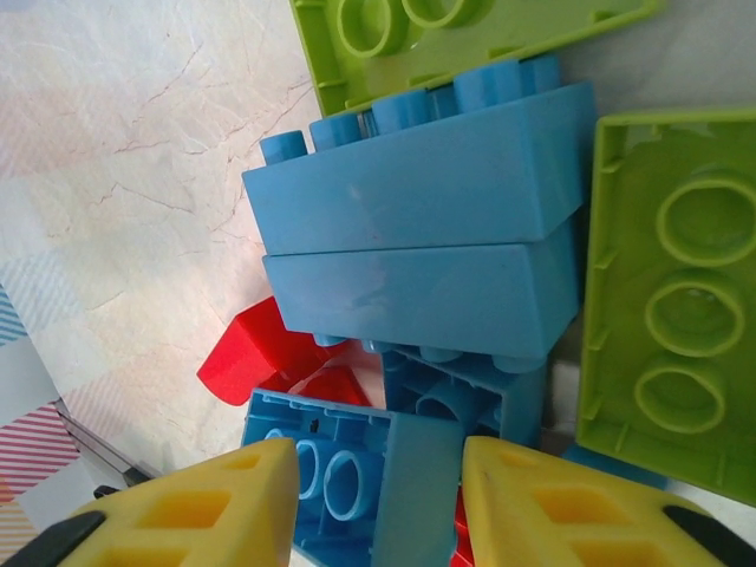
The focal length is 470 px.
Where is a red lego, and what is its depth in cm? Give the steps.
Position in the image: (255, 351)
Edges: (237, 315), (292, 387)
Apparent size = sqrt((292 - 237)^2 + (387 - 315)^2) = 91 px
Physical size ≈ 2.5 cm
Depth = focal length * physical size / apparent size = 470 * 2.5 / 91 = 12.9 cm
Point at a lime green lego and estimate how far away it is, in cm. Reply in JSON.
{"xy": [667, 396], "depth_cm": 8.3}
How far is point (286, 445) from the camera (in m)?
0.085
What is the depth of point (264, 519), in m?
0.067
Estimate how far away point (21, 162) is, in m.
0.282
